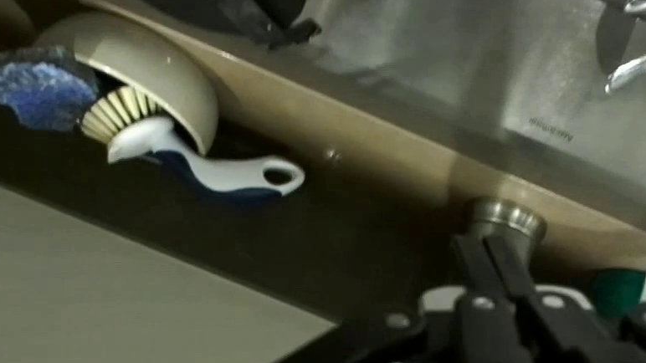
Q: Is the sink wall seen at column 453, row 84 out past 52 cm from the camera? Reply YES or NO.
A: NO
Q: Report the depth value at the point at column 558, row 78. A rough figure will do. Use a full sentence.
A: The estimated depth of the point at column 558, row 78 from the camera is 41 cm.
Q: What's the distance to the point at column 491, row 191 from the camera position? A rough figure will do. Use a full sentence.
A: The photo places the point at column 491, row 191 at a depth of 44 cm.
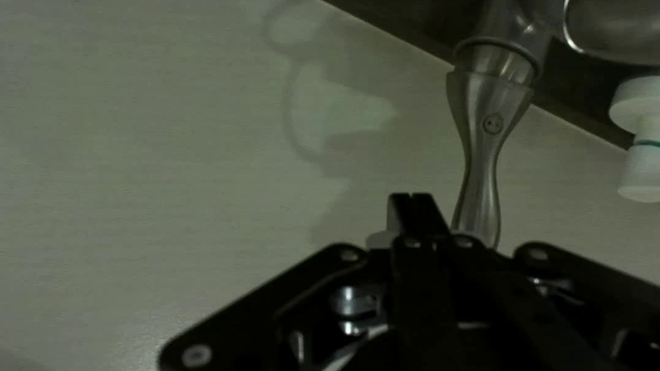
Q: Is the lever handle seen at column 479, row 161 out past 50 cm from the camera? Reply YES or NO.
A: NO
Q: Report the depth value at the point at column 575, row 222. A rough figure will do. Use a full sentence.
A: The estimated depth of the point at column 575, row 222 from the camera is 38 cm.
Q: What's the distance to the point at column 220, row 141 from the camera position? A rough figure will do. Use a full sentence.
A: The photo places the point at column 220, row 141 at a depth of 36 cm.
